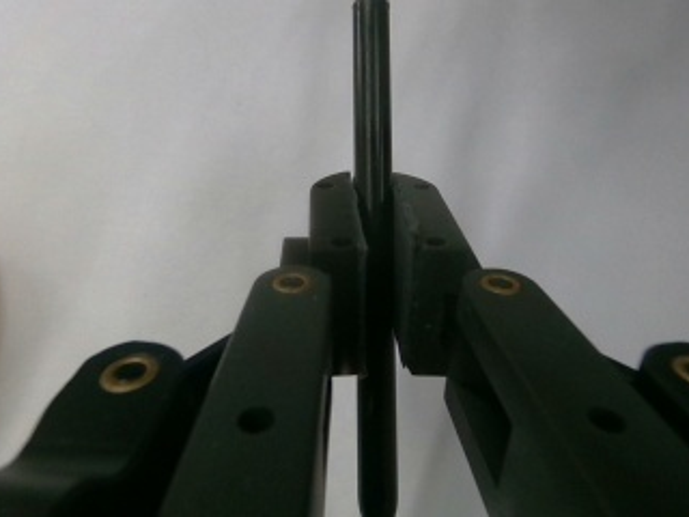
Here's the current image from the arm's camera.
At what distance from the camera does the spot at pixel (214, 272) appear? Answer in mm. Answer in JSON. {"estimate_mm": 170}
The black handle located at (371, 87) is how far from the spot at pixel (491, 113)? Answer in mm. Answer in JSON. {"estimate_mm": 74}
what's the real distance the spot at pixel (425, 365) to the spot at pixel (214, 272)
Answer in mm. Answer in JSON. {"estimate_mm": 103}
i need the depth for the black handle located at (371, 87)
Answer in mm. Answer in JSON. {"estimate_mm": 111}
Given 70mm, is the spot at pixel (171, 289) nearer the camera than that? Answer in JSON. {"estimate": false}
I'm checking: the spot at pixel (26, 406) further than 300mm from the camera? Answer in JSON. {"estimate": false}
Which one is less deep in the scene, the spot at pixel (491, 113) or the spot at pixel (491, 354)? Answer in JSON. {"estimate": "spot at pixel (491, 354)"}
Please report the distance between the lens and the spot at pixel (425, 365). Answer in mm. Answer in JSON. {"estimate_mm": 90}
